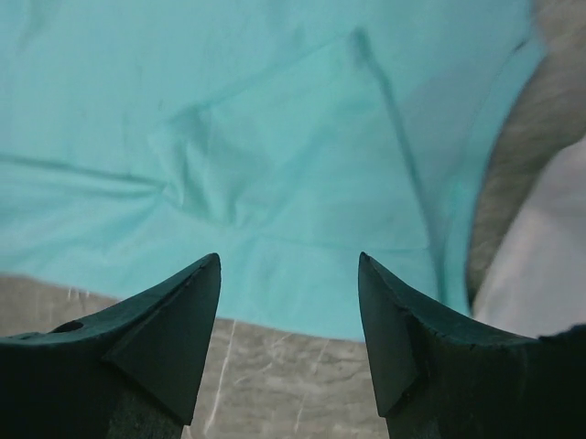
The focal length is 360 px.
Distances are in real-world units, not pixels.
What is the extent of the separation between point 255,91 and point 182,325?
0.577 ft

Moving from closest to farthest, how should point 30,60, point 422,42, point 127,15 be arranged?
1. point 422,42
2. point 127,15
3. point 30,60

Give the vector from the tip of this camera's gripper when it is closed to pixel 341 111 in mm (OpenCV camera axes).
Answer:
(31, -86, 80)

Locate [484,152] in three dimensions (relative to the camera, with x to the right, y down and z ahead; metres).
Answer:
(0.113, -0.040, 0.220)

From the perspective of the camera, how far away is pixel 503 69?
0.20 meters

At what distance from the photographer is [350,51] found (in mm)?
218

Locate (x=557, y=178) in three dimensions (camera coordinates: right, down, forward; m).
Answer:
(0.129, -0.020, 0.179)

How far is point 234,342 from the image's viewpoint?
30.5 centimetres

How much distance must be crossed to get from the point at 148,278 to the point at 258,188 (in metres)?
0.13

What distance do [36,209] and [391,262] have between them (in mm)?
297

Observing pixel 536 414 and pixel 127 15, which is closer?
pixel 536 414

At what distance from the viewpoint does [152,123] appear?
25.8 centimetres

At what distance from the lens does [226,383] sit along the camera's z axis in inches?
12.63

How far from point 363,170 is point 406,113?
0.04 metres

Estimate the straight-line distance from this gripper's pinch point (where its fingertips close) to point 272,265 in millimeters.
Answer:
127

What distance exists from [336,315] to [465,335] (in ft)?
0.70

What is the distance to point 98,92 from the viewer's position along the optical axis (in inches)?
10.23

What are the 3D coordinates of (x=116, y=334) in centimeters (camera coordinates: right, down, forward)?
(-3.6, 2.3, 7.0)

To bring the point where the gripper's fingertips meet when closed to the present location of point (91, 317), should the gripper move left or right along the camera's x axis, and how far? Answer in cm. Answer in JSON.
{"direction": "left", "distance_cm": 4.4}

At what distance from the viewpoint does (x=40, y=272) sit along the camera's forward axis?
1.069ft

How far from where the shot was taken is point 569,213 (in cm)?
17.3

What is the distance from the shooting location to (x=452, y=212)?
0.769 ft

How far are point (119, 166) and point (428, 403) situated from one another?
27.5 cm

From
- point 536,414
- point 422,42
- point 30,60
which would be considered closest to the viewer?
point 536,414

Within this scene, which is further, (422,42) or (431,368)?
(422,42)

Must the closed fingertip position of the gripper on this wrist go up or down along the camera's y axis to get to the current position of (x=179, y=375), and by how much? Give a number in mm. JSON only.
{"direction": "down", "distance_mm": 25}

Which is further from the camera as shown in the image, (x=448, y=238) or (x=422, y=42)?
(x=448, y=238)
